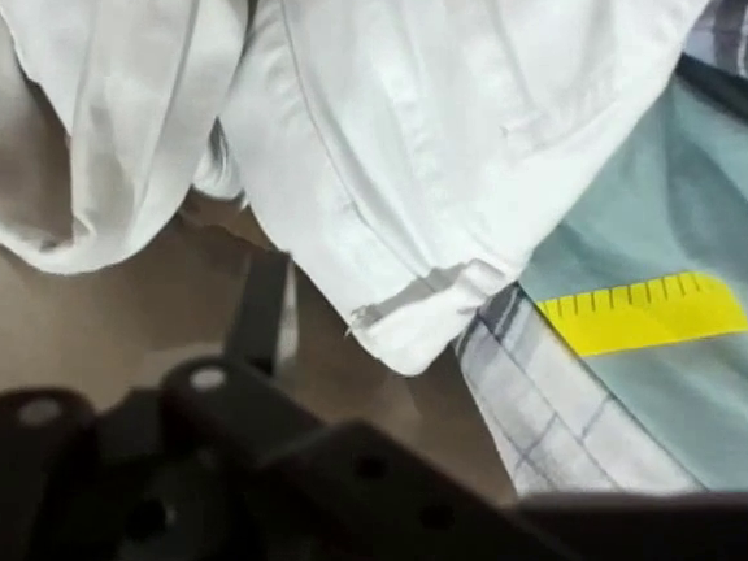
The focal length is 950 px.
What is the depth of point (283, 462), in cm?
9.3
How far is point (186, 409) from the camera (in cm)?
11.0
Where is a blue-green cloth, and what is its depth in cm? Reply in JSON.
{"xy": [743, 196], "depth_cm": 24.7}
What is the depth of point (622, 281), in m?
0.27
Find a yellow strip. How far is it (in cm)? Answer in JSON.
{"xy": [646, 313], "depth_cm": 26.9}
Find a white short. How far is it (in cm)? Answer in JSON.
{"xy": [451, 9], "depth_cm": 25.4}
